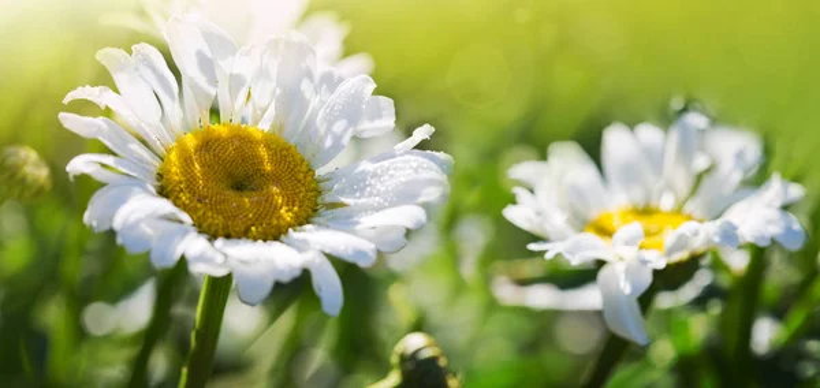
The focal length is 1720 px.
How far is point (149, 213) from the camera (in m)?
0.19
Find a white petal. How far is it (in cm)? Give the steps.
Pixel: (391, 182)
Opposite edges: (323, 187), (446, 175)
Span in the image = √((446 − 323)² + (187 − 175)²) = 124 px
Real span ≈ 1.5 cm
Depth = focal length × real span ÷ span in the image = 1720 × 1.5 ÷ 124 = 20.8 cm
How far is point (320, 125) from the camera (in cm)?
22.5
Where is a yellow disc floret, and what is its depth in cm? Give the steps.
Pixel: (239, 182)
Opposite edges: (160, 165), (317, 200)
Span in the image = √((317 − 160)² + (200 − 165)²) = 161 px
Real span ≈ 2.0 cm
Depth = focal length × real span ÷ span in the image = 1720 × 2.0 ÷ 161 = 21.4 cm
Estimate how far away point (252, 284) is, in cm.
19.0
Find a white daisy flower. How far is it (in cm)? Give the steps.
Pixel: (249, 163)
Opposite edges: (60, 114), (440, 201)
Span in the image = √((440 − 60)² + (201 − 114)²) = 390 px
Real span ≈ 4.8 cm
Depth = focal length × real span ÷ span in the image = 1720 × 4.8 ÷ 390 = 21.2 cm
